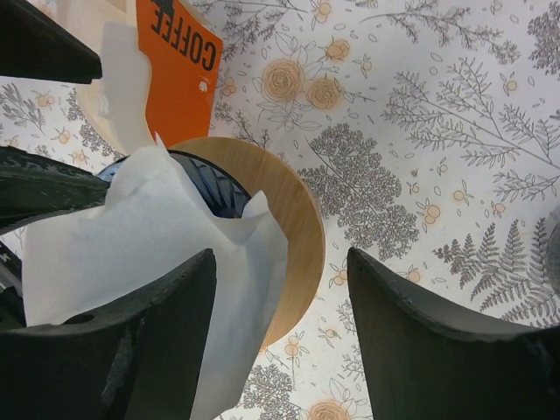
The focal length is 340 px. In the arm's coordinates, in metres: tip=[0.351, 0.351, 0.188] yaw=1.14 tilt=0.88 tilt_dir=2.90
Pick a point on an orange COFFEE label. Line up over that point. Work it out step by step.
Orange COFFEE label: pixel (184, 52)
Where the gripper would land: (292, 250)
Offset right in the image ≈ -0.105 m
Offset up in the image ≈ 0.150 m
Image right, in the arm's axes = (cos(yaw), sin(yaw)) = (cos(1.14), sin(1.14)) = (0.418, 0.909)
Image up, in the arm's axes = (-sin(yaw), cos(yaw)) = (-0.909, 0.418)
Move = offset right × image right + offset up × image up = -0.105 × (0.418, 0.909) + 0.150 × (-0.909, 0.418) = (-0.180, -0.033) m
Target = tip + move = (0.351, 0.351) + (-0.180, -0.033) = (0.171, 0.318) m
Distance to move = √((-0.180)² + (-0.033)²) = 0.183 m
Lined up already (within 0.02 m)? 0.183 ≥ 0.02, so no
